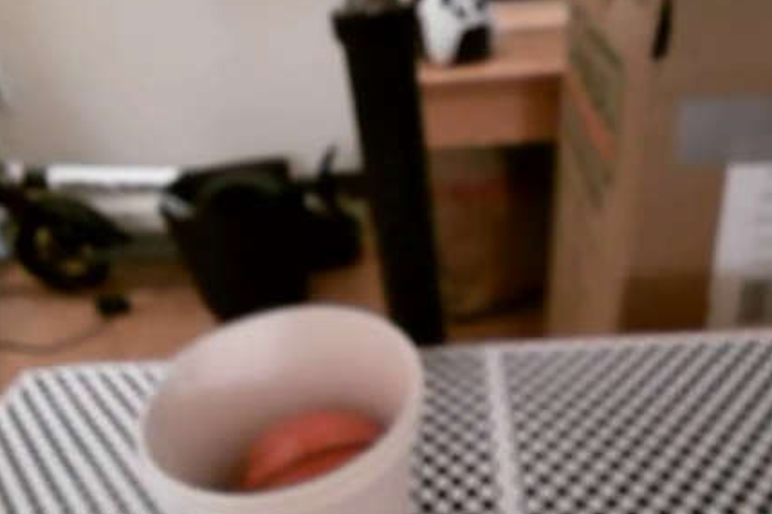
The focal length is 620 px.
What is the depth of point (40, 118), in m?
1.25
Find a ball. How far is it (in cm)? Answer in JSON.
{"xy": [303, 449], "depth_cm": 21.9}
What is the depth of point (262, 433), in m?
0.23
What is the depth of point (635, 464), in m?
0.28
